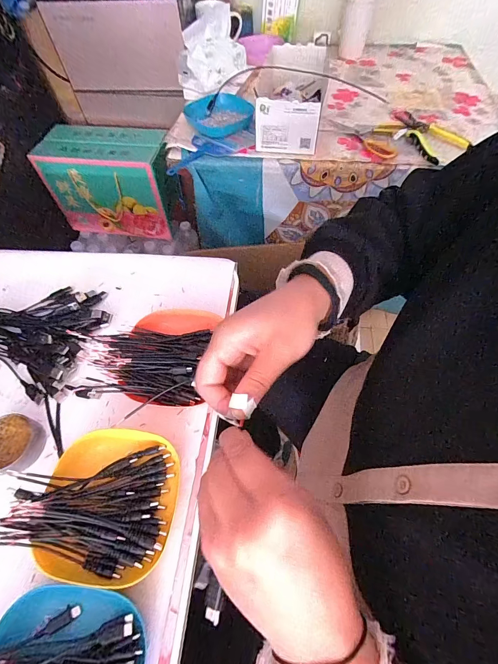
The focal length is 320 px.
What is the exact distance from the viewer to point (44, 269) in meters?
0.533

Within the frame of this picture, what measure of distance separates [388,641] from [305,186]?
686mm

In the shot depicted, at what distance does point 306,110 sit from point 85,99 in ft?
1.983

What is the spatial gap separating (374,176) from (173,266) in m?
0.440

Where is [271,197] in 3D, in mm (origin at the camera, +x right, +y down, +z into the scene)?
(48, -295, 702)

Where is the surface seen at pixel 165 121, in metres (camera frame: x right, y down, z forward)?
(-0.221, -0.554, 0.843)

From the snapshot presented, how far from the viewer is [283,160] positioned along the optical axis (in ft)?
2.092

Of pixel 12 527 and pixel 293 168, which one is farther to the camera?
pixel 293 168

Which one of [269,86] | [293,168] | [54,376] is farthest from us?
[269,86]

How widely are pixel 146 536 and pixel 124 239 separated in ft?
2.819

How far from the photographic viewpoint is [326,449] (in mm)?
350

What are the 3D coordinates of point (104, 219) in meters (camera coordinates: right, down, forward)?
(-0.417, -0.325, 0.925)

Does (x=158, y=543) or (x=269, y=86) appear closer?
(x=158, y=543)

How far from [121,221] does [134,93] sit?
30.9 cm

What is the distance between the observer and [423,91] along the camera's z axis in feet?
2.542

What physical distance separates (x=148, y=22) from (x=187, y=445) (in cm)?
82.2

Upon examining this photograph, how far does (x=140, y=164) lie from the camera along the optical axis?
0.755 metres

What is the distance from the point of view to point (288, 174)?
2.134 feet

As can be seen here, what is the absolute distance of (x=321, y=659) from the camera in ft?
0.543

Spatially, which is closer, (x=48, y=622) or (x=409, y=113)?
(x=48, y=622)

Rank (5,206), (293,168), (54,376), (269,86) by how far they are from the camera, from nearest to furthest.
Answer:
(54,376) < (293,168) < (269,86) < (5,206)

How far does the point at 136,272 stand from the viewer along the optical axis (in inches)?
20.76

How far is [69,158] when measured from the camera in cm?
76.4
